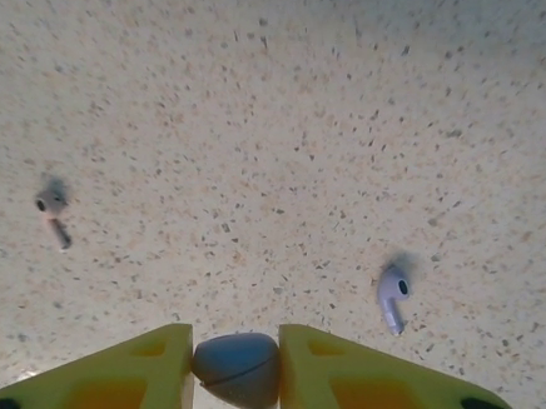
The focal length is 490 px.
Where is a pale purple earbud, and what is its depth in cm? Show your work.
Location: (392, 287)
Endpoints: (387, 322), (398, 267)
Apparent span = sqrt((398 - 387)^2 + (322 - 267)^2) = 56 px
Actual span: about 2.7 cm
Distance = focal length * actual span / apparent span = 490 * 2.7 / 56 = 23.6 cm
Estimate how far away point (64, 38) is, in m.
0.260
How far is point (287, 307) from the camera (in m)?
0.243
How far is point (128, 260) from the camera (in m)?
0.253
